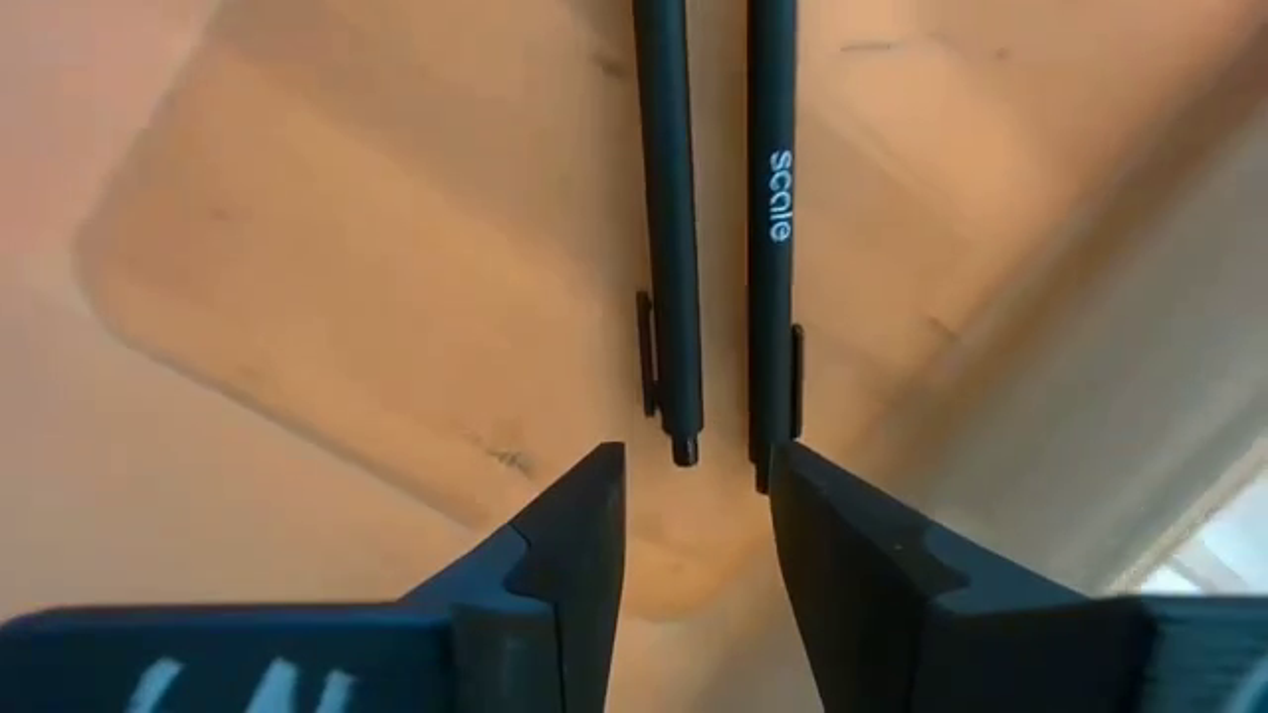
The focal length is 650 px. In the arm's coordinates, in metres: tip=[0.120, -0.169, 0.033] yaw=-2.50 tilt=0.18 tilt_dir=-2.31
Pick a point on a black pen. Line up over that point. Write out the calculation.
Black pen: pixel (670, 307)
Going straight down, the gripper lands at: (659, 379)
Gap right in the image ~ 0.002 m
Gap up in the image ~ 0.017 m
Image right, in the arm's axes = (cos(yaw), sin(yaw)) = (cos(-2.50), sin(-2.50)) = (-0.801, -0.598)
Image up, in the arm's axes = (-sin(yaw), cos(yaw)) = (0.598, -0.801)
Move = gap right * image right + gap up * image up = 0.002 * (-0.801, -0.598) + 0.017 * (0.598, -0.801) = (0.009, -0.015) m
Goal = tip + move = (0.120, -0.169) + (0.009, -0.015) = (0.129, -0.184) m
Distance to move = sqrt(0.009**2 + (-0.015)**2) = 0.017 m
Lined up already (within 0.02 m)? 0.017 < 0.02, so yes
